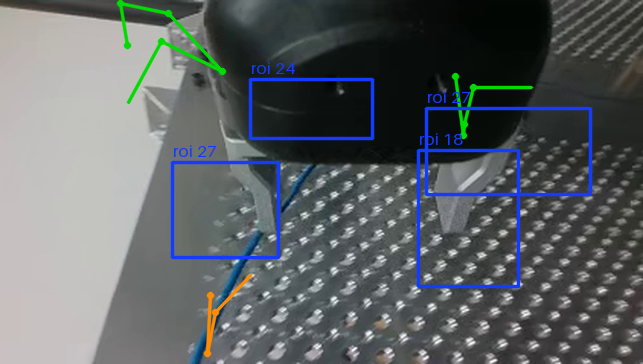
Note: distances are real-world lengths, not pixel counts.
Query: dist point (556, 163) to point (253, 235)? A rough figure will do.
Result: about 25 cm
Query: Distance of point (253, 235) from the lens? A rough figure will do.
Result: about 29 cm
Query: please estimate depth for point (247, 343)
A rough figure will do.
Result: about 25 cm
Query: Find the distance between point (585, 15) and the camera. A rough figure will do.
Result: about 55 cm
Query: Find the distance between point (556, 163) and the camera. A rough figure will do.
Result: about 38 cm
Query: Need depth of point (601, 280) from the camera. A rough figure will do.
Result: about 31 cm
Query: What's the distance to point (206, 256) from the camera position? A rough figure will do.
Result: about 28 cm
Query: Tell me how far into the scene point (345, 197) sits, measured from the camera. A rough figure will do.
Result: about 32 cm
